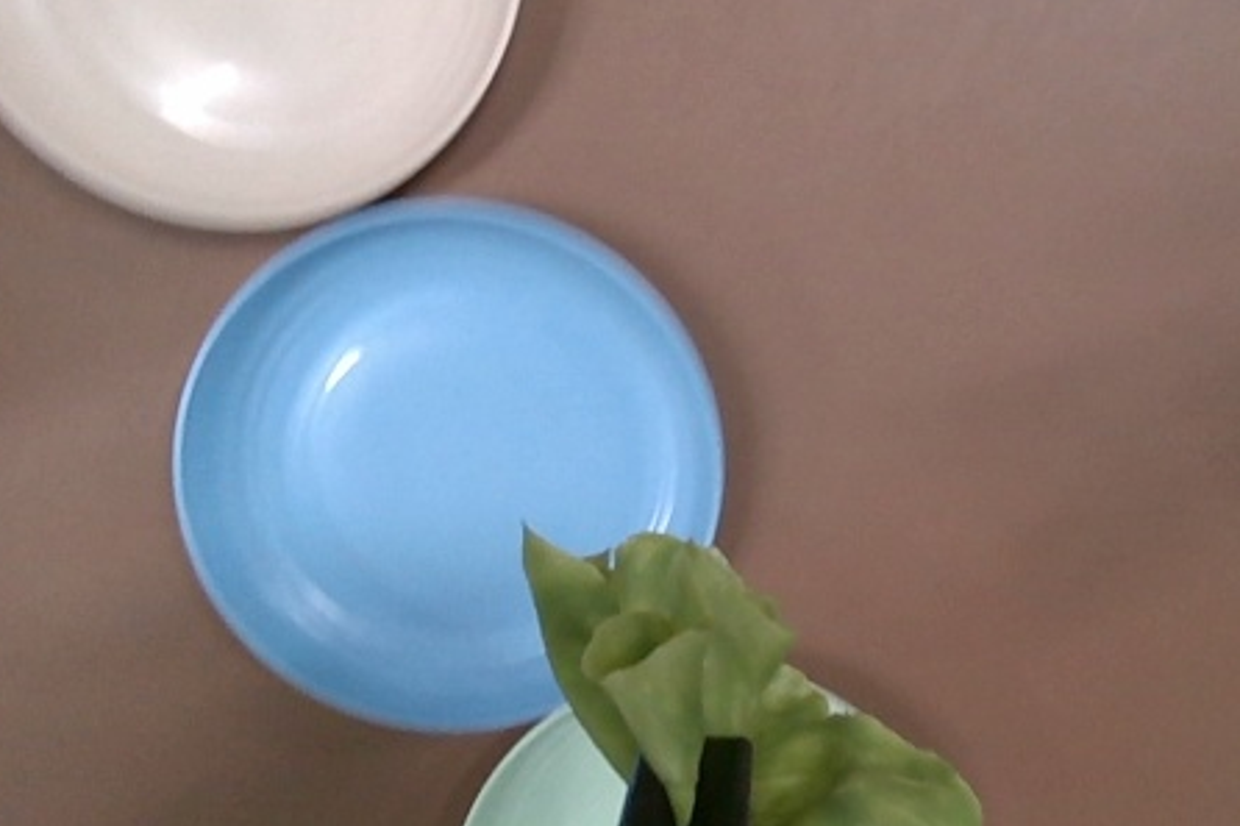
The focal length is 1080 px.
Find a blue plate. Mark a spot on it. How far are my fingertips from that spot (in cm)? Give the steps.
Where the fingertips would meet: at (695, 788), depth ~ 16.4 cm
Blue plate: at (440, 376), depth ~ 39.6 cm
Forward = object depth - fingertip depth = 39.6 - 16.4 = 23.2 cm
Right of the fingertips ~ -10.9 cm
Down from the fingertips ~ -6.7 cm
Straight-line distance = sqrt(forward**2 + right**2 + down**2) = sqrt(23.2**2 + (-10.9)**2 + (-6.7)**2) = 26.5 cm
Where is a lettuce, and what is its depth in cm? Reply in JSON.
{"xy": [668, 649], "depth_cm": 15.7}
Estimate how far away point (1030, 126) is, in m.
0.410
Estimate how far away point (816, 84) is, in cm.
40.1
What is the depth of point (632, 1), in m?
0.391
